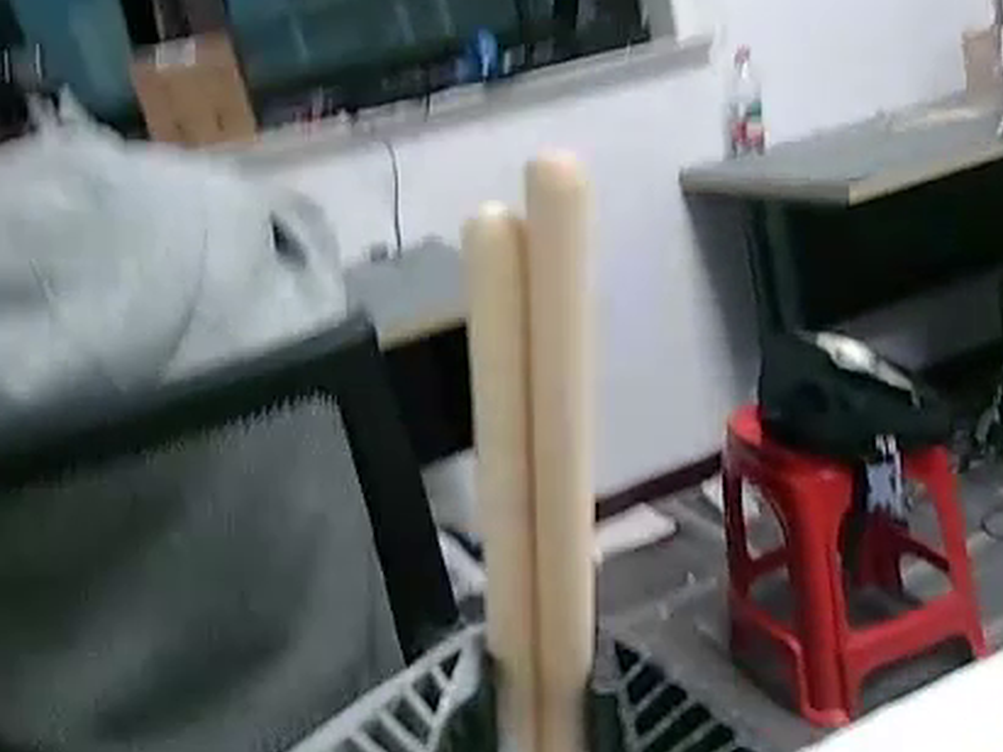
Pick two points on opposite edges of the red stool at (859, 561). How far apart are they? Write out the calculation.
Real size ~ 39.3 cm
Opposite edges: (730, 568), (966, 556)
Apparent size = sqrt((966 - 730)**2 + (568 - 556)**2) = 236 px
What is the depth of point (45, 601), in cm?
60.3
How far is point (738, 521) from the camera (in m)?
1.870
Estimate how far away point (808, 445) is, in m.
1.599
